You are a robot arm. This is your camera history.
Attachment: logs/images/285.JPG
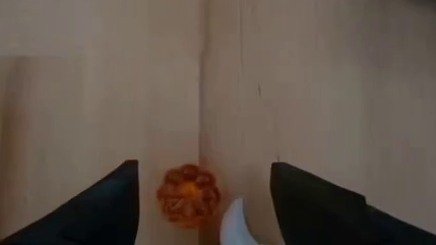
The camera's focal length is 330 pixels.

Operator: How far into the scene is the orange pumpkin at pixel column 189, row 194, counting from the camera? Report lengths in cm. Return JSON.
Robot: {"value_cm": 12.4}
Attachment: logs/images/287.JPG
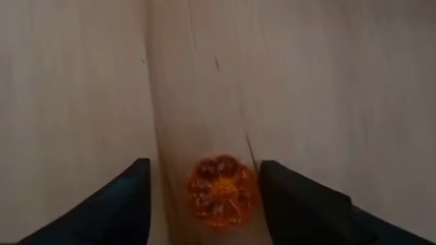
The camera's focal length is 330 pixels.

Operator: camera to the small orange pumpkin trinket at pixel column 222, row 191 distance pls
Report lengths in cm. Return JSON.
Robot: {"value_cm": 10.1}
